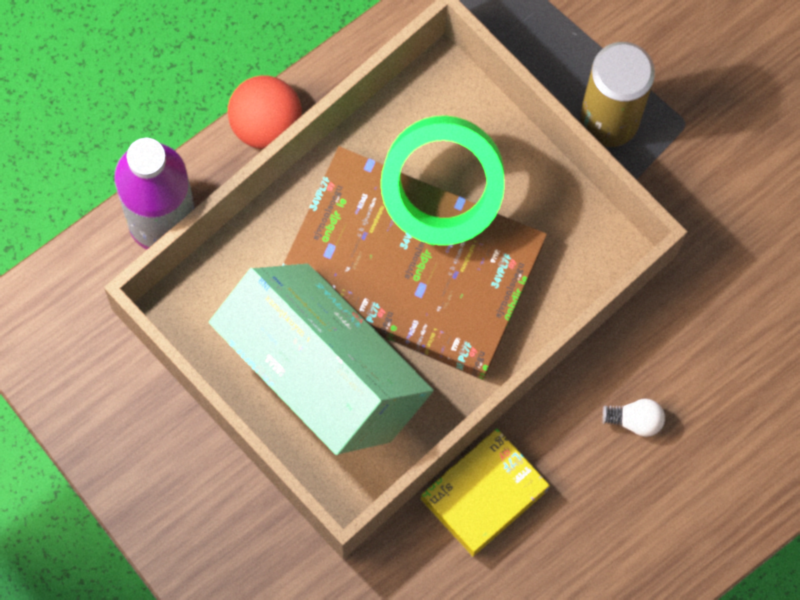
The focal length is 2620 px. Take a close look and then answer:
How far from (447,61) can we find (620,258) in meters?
0.24

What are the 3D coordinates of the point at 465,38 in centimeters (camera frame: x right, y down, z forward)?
(5.8, -23.2, 232.4)

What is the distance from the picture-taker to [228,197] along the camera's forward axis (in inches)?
88.80

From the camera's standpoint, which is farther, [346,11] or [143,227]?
[346,11]

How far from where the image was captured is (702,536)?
2253 millimetres

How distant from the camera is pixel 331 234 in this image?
228.1 centimetres

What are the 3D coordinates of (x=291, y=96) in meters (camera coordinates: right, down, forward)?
(-0.095, -0.178, 2.293)

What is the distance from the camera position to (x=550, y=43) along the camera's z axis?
2.37 metres

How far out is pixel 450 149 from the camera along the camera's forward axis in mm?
2335

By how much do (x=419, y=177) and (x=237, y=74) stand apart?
80.5 centimetres

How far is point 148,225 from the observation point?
222.8 centimetres

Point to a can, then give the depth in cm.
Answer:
[617, 93], 221.2 cm

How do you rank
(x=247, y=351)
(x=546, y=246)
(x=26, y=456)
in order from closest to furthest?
(x=247, y=351)
(x=546, y=246)
(x=26, y=456)

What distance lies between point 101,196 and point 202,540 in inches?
34.84

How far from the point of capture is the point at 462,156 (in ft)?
7.66

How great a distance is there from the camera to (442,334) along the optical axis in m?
2.26

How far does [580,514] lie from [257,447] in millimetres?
289

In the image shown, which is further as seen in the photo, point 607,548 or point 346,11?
point 346,11
